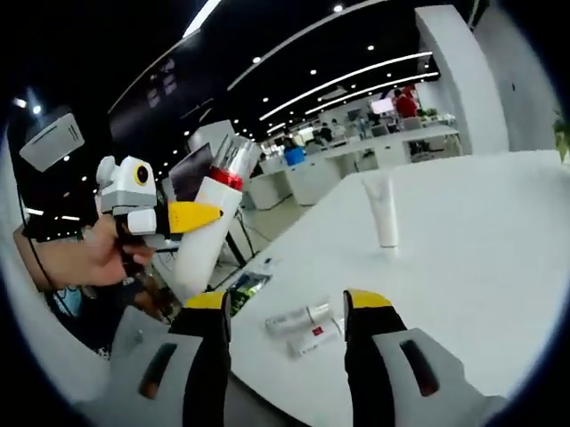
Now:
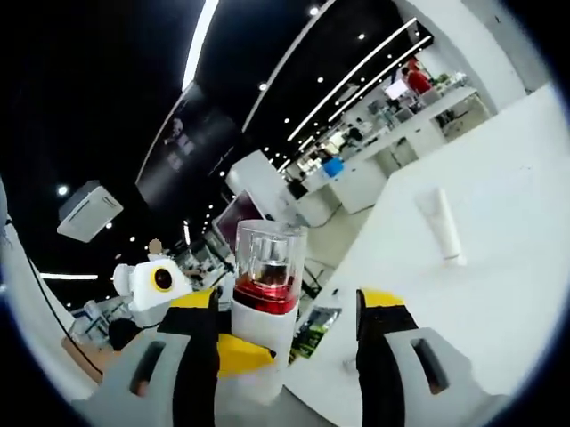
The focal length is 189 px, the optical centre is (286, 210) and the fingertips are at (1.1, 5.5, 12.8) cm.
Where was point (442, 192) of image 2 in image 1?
[390, 179]
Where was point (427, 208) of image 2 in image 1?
[374, 190]
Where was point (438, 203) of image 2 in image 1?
[385, 188]
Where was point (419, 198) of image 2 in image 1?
[367, 180]
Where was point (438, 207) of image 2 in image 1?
[384, 192]
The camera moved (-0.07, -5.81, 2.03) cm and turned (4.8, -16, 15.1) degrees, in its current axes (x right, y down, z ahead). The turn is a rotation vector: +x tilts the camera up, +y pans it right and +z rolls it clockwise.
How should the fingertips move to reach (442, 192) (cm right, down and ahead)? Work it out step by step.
In image 1: (390, 179)
Lens distortion: too large to triangulate
Estimated depth ≈ 22.2 cm
Right of the camera ≈ 24.5 cm
Down from the camera ≈ -2.8 cm
From the fingertips = (right, down, depth) − fingertips = (24.5, -2.8, 22.2) − (1.1, 5.5, 12.8) = (23.4, -8.3, 9.4) cm
If I closed now, would that point be between the fingertips? no
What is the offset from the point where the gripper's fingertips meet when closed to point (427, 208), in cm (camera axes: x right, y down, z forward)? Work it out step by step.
In image 1: (374, 190)
Lens distortion: too large to triangulate
Estimated depth ≈ 24.8 cm
Right of the camera ≈ 23.2 cm
Down from the camera ≈ -0.3 cm
From the fingertips = (right, down, depth) − fingertips = (23.2, -0.3, 24.8) − (1.1, 5.5, 12.8) = (22.1, -5.8, 12.0) cm
If I closed now, would that point be between the fingertips? no
